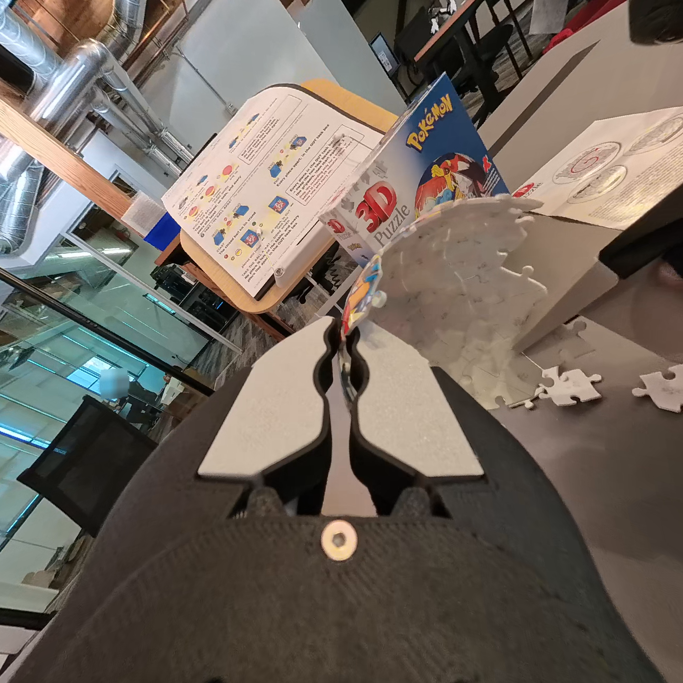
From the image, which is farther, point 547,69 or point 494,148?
point 547,69

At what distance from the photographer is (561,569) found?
4.9 centimetres

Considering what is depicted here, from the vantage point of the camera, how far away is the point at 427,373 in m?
0.091

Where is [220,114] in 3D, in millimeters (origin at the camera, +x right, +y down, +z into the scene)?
(-1589, -2975, 3747)

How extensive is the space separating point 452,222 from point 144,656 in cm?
15.0

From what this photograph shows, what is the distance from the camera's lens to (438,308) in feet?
0.537

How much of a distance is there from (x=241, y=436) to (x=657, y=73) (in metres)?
0.618

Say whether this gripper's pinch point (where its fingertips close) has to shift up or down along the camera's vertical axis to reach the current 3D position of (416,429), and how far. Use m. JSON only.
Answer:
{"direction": "down", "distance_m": 0.033}

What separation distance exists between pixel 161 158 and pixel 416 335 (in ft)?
15.119

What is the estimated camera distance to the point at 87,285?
4.608 metres

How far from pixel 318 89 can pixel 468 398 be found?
53.7 centimetres

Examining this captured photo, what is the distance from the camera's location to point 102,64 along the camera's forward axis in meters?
2.161

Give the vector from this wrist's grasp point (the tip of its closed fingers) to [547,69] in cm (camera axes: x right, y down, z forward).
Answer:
(44.2, -57.3, 47.1)

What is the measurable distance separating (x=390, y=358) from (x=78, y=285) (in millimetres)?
6090

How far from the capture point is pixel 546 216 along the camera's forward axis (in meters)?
0.344

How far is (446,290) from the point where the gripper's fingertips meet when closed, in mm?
63

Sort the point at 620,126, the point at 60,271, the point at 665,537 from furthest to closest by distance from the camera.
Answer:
1. the point at 60,271
2. the point at 620,126
3. the point at 665,537

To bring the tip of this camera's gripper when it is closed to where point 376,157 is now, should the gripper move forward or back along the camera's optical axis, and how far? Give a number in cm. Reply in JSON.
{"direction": "forward", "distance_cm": 14.3}

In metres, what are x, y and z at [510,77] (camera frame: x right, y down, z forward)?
(1.695, -2.653, 2.878)

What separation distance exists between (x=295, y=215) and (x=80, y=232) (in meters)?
5.055

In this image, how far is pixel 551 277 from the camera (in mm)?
286

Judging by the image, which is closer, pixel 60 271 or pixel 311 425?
pixel 311 425

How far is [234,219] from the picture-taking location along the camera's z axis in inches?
17.10

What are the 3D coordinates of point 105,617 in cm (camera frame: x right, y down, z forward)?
(-3.4, 4.0, 4.1)

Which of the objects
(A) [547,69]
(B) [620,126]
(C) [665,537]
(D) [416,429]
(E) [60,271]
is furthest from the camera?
(E) [60,271]

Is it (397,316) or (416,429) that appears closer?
(416,429)

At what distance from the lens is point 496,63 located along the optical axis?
3.406 meters
